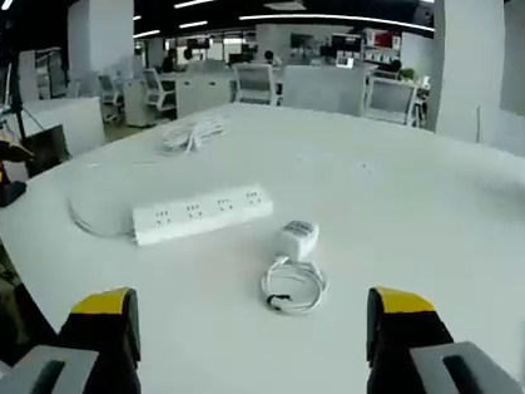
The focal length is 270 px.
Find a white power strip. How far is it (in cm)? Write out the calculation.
Location: (216, 211)
Edge pixels: (135, 228), (271, 199)
Span in pixels = √((271 − 135)² + (228 − 199)²) = 139 px
Actual span ≈ 19.9 cm
Distance = focal length × actual span / span in pixels = 270 × 19.9 / 139 = 38.7 cm
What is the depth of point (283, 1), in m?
4.468
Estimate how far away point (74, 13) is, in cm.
353.6
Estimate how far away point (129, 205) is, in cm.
42.1
